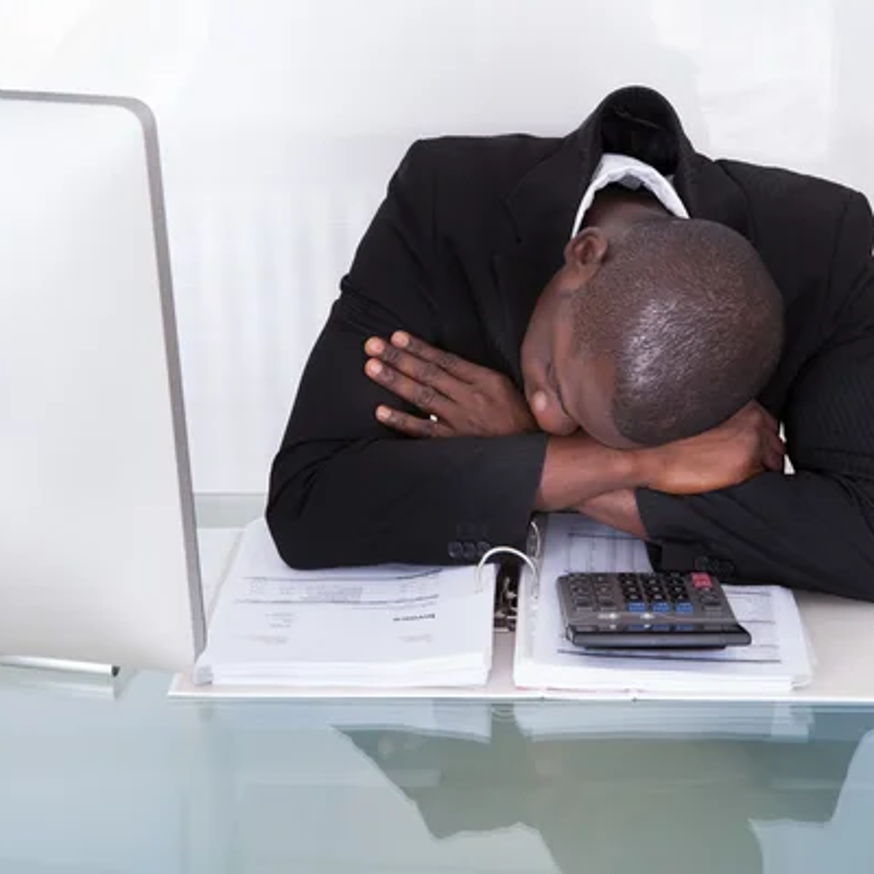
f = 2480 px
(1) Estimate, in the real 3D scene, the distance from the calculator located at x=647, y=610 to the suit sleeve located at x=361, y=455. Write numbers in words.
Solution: thirty-five centimetres
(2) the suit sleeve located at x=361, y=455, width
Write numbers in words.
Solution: twenty-one centimetres
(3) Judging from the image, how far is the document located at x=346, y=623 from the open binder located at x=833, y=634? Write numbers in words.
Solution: thirty-seven centimetres
